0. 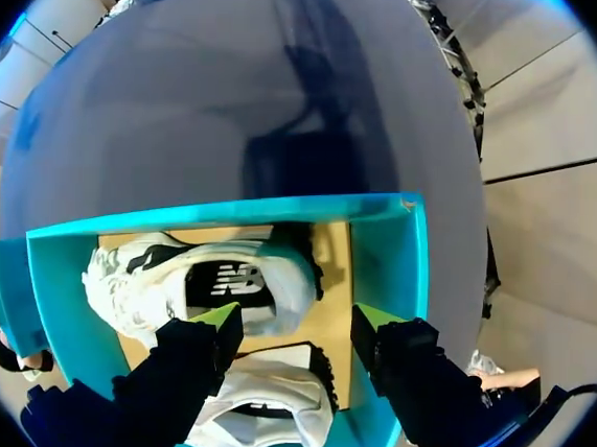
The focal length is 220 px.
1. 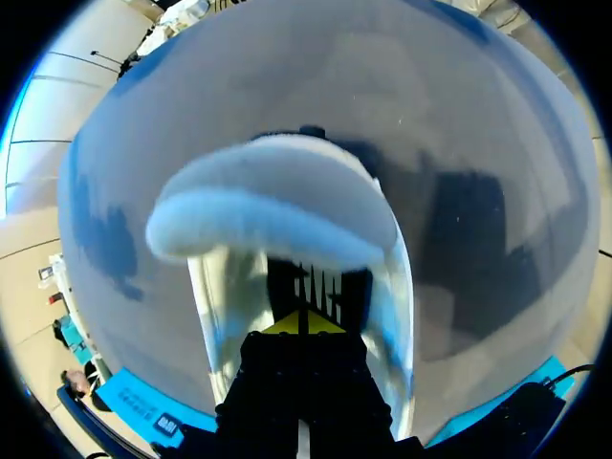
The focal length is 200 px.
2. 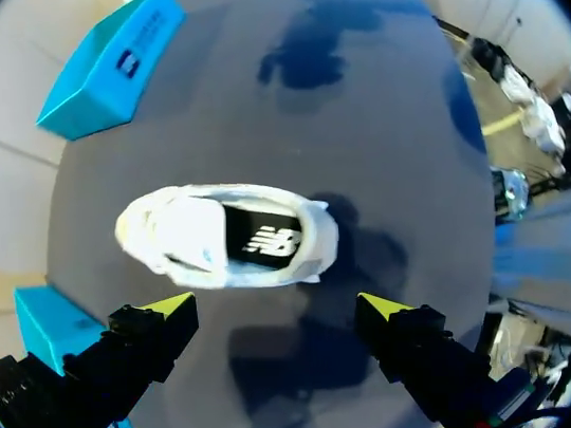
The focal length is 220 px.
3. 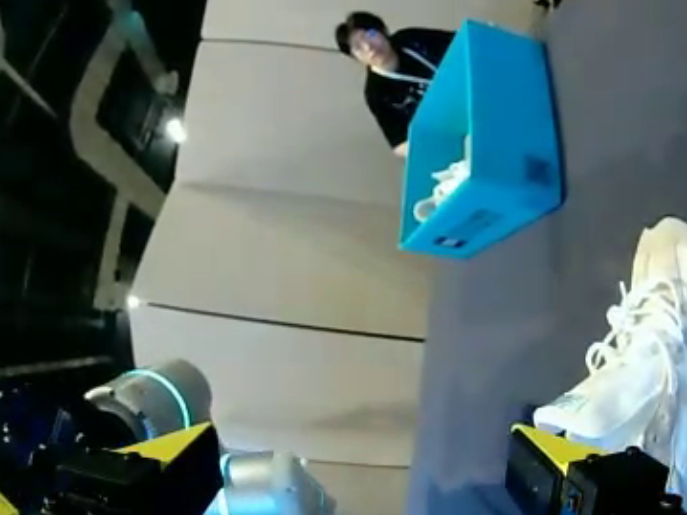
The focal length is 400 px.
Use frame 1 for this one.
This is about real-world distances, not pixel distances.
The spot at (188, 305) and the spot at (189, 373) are 0.14m apart.
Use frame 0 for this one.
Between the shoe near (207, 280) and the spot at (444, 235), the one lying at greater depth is the spot at (444, 235).
